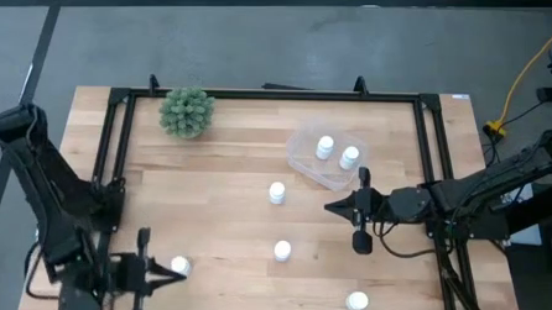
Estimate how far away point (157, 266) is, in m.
0.76
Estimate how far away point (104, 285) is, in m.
0.71
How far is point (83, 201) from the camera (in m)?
0.89
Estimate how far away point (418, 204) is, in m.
0.74
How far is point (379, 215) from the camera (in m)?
0.80
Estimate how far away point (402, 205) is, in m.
0.75
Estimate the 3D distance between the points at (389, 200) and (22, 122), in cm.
73.1
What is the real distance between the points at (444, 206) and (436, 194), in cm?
3.0
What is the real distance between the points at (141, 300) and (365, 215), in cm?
46.4
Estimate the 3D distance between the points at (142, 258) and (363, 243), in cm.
44.2
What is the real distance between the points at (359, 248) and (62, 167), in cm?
64.5
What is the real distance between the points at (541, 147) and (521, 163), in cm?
4.3
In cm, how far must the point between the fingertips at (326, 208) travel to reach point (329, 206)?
1.1
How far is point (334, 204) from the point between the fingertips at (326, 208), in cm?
2.5
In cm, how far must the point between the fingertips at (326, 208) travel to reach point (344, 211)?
4.9
